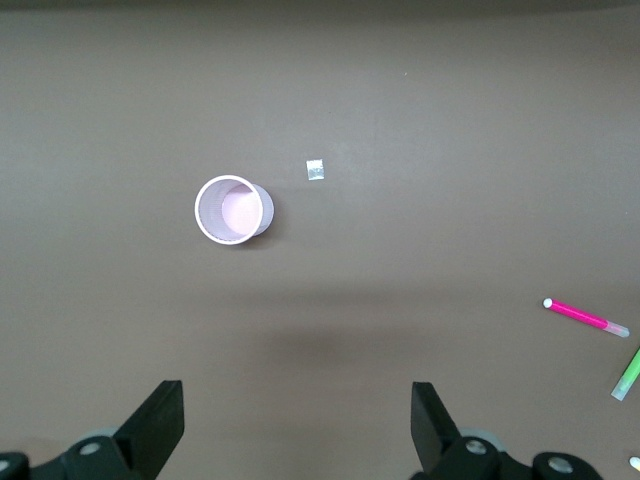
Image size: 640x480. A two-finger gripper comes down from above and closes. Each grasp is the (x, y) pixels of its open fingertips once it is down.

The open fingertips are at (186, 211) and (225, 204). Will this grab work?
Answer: Yes

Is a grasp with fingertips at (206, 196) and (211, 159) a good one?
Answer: No

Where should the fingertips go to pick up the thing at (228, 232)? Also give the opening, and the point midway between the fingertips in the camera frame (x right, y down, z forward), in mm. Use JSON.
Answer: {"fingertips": [[249, 219], [257, 247]], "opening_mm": 41, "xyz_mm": [-96, -15, 535]}

